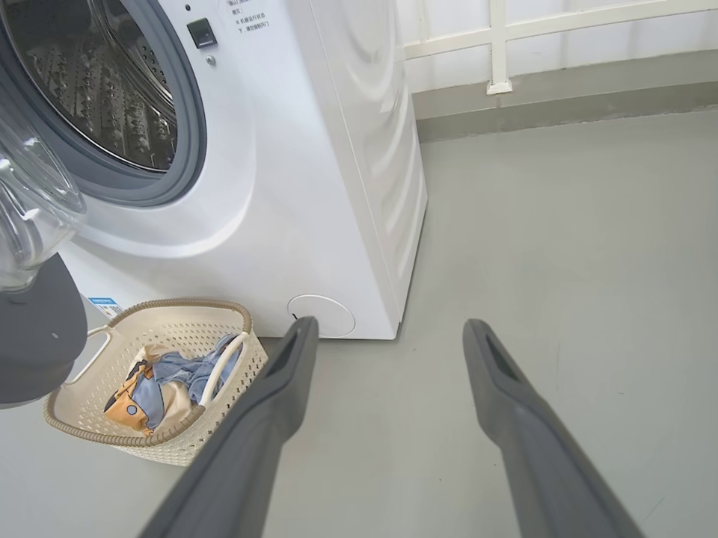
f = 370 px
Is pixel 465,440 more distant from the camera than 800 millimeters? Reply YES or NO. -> NO
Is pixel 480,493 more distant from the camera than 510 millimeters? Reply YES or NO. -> NO
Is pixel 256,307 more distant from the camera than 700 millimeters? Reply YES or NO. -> NO
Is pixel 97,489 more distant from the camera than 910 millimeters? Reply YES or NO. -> NO
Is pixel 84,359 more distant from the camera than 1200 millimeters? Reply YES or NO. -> NO
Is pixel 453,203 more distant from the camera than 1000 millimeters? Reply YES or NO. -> NO
